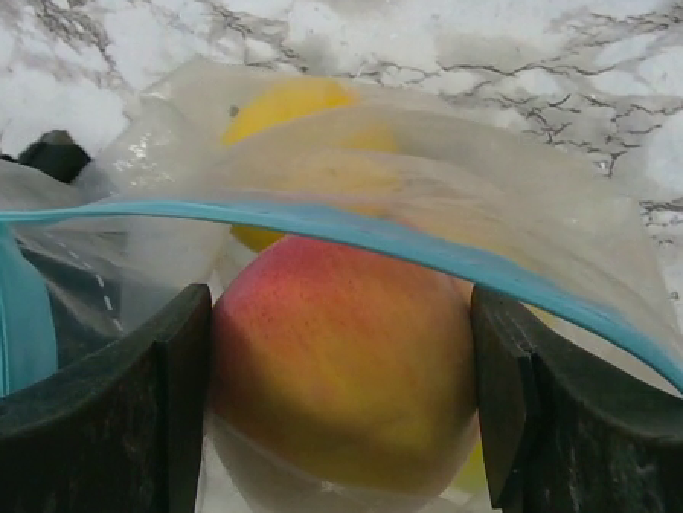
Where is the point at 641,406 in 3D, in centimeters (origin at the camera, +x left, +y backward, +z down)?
(-3.7, -7.2, 1.8)

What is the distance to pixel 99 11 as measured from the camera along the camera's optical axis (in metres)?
0.389

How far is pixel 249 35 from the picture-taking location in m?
0.352

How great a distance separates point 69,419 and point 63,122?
36.9cm

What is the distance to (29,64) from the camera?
0.407m

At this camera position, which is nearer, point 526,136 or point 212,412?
point 212,412

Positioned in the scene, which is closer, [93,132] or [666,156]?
[666,156]

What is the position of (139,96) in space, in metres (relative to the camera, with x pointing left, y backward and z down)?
(0.125, -0.375, -0.099)

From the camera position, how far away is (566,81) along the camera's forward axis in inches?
11.44

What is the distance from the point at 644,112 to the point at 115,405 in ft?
0.908

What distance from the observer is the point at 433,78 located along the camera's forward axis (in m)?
0.314

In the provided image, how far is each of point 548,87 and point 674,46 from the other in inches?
2.43

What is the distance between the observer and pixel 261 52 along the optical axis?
349mm

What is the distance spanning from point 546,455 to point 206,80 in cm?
31.7

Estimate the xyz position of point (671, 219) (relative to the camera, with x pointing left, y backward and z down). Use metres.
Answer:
(-0.156, -0.273, -0.017)

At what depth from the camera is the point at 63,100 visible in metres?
0.396

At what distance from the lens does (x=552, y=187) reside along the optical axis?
28.5cm

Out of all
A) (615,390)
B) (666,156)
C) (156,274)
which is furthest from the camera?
(666,156)

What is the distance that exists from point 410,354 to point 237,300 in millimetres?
39

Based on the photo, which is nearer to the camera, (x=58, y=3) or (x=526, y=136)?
(x=526, y=136)

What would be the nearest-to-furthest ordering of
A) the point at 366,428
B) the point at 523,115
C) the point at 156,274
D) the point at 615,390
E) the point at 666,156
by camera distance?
1. the point at 615,390
2. the point at 366,428
3. the point at 156,274
4. the point at 666,156
5. the point at 523,115

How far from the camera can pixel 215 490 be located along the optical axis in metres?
0.348

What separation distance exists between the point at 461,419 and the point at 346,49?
25.4cm
